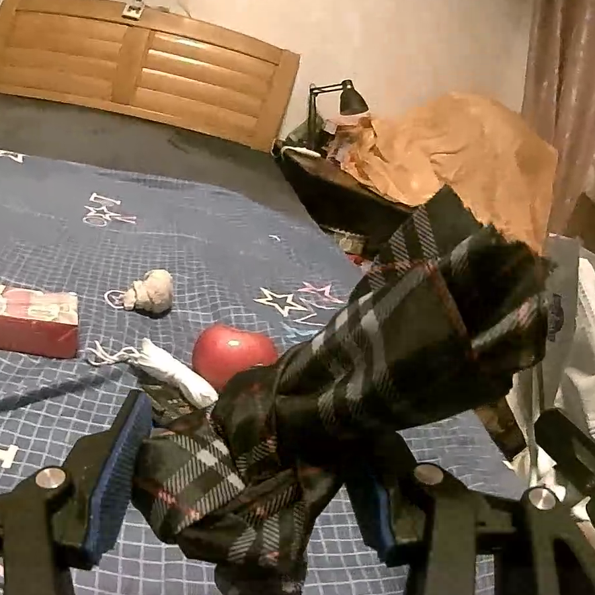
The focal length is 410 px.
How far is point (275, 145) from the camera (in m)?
1.746
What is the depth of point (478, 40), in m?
1.630
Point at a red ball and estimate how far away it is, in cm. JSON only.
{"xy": [223, 352], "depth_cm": 33.6}
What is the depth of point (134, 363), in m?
0.345
